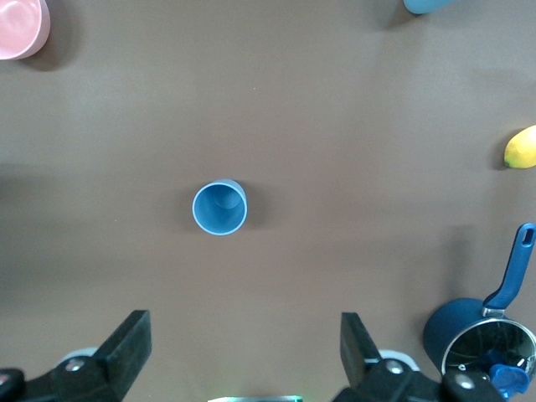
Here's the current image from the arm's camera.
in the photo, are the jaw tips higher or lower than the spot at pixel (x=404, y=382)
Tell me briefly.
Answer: The jaw tips are higher in the photo.
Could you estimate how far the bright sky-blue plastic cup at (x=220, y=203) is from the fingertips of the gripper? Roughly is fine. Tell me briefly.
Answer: Looks like 41 cm.
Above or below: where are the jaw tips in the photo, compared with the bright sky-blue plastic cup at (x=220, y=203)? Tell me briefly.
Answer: In the photo, the jaw tips are below the bright sky-blue plastic cup at (x=220, y=203).
